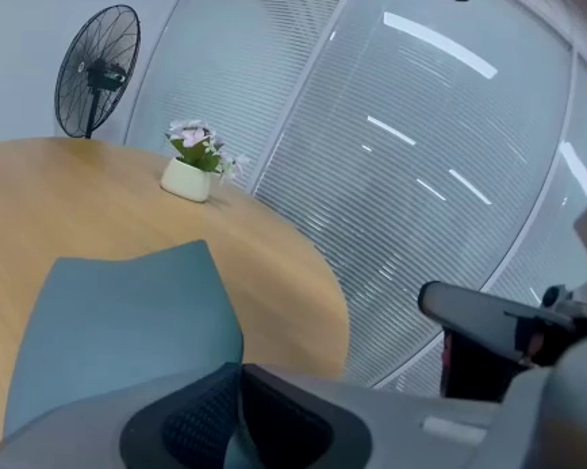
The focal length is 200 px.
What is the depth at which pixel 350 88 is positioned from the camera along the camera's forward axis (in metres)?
0.792

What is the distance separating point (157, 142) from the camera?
1034 millimetres

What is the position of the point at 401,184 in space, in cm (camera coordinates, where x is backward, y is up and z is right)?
(-81.0, 20.1, 42.8)

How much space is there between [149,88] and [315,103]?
1.070 m

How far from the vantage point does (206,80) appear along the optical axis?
909 millimetres

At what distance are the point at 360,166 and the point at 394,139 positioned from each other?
0.174 meters

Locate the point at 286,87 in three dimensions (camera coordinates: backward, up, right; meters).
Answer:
(-0.840, 0.655, -0.002)

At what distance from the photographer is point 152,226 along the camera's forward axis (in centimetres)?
27.0

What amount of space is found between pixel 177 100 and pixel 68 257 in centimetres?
124.0

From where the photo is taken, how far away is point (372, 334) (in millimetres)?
901

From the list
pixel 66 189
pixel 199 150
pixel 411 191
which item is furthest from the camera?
pixel 411 191

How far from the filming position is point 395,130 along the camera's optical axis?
78.4cm

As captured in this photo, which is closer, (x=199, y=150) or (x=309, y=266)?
(x=199, y=150)

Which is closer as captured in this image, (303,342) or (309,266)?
(303,342)

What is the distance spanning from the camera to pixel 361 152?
82.7 cm

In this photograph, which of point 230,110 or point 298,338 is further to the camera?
point 230,110

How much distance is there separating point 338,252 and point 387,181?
13.61 inches

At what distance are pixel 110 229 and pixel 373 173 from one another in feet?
2.859

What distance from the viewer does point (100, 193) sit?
0.856ft

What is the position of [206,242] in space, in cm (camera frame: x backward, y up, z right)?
(-31.2, -1.1, -14.1)

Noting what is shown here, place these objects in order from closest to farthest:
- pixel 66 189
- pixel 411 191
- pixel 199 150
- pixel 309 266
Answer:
pixel 66 189
pixel 199 150
pixel 309 266
pixel 411 191

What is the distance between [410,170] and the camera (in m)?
0.795

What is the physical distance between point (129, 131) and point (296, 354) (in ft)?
5.462
